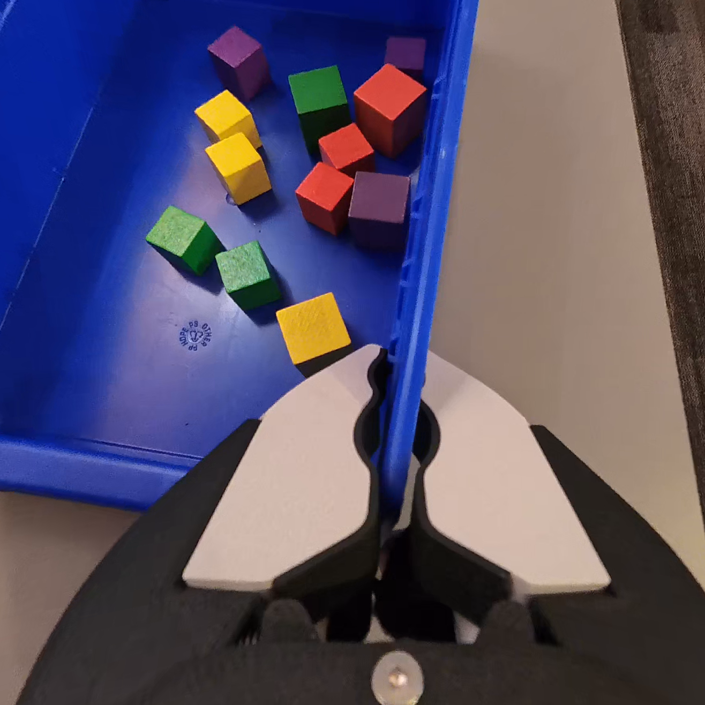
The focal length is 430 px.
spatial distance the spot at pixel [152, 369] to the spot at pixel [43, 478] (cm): 8
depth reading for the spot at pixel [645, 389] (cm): 18
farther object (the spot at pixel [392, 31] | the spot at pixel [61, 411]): spot at pixel [392, 31]
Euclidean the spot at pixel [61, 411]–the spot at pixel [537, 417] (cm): 21
